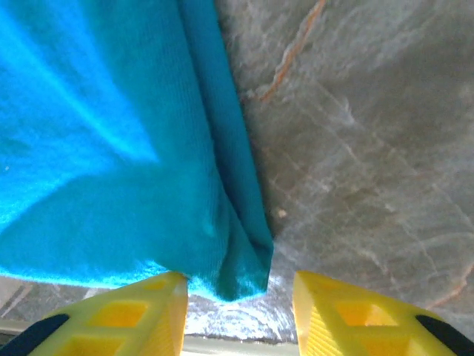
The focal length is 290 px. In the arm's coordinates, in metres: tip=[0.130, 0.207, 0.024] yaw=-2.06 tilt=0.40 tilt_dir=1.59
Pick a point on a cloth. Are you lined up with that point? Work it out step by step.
Cloth: at (129, 185)
Spot straight below the gripper: (241, 284)
Offset right in the image ≈ -0.039 m
Offset up in the image ≈ 0.028 m
Image right, in the arm's axes = (cos(yaw), sin(yaw)) = (cos(-2.06), sin(-2.06)) = (-0.470, -0.883)
Image up, in the arm's axes = (-sin(yaw), cos(yaw)) = (0.883, -0.470)
Move = offset right × image right + offset up × image up = -0.039 × (-0.470, -0.883) + 0.028 × (0.883, -0.470) = (0.043, 0.021) m
Target = tip + move = (0.130, 0.207) + (0.043, 0.021) = (0.173, 0.228) m
Length of the move = √(0.043² + 0.021²) = 0.048 m
Lined up (within 0.02 m)? 0.048 ≥ 0.02, so no
